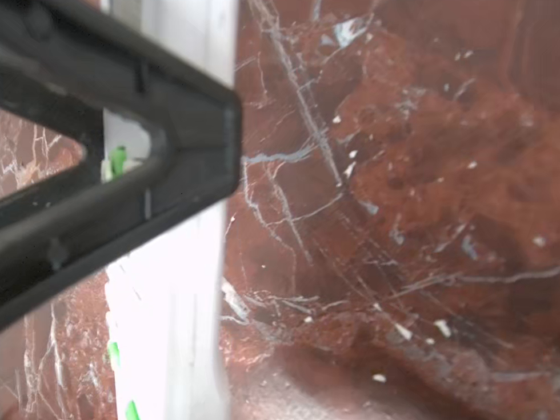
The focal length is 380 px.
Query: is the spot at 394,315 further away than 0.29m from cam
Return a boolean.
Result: false
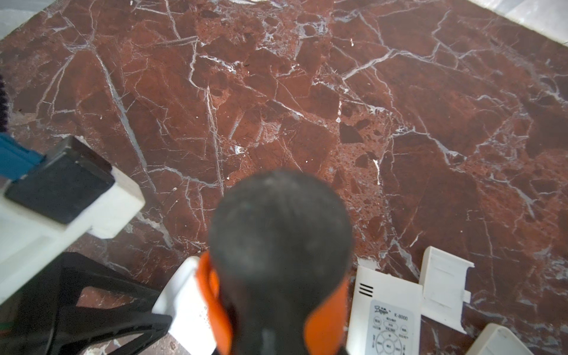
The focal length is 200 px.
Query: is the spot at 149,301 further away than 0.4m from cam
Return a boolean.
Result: false
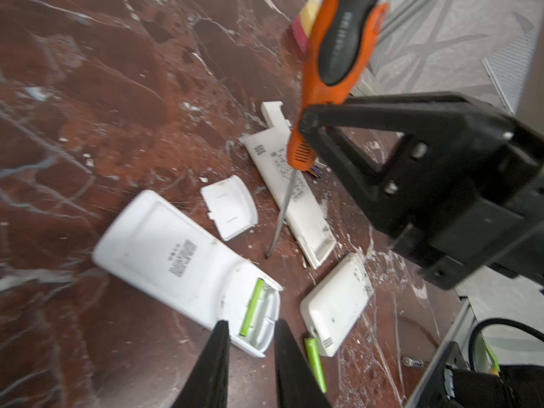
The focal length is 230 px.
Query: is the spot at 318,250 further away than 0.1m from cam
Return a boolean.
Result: true
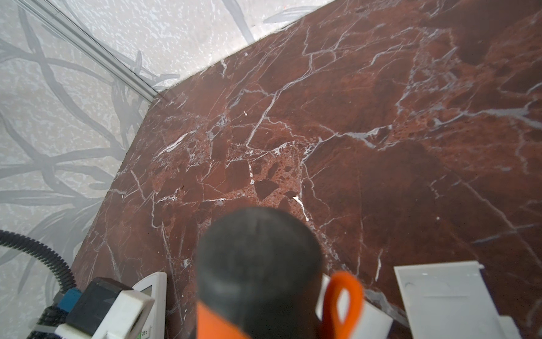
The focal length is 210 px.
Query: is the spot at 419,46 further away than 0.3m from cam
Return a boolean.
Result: false
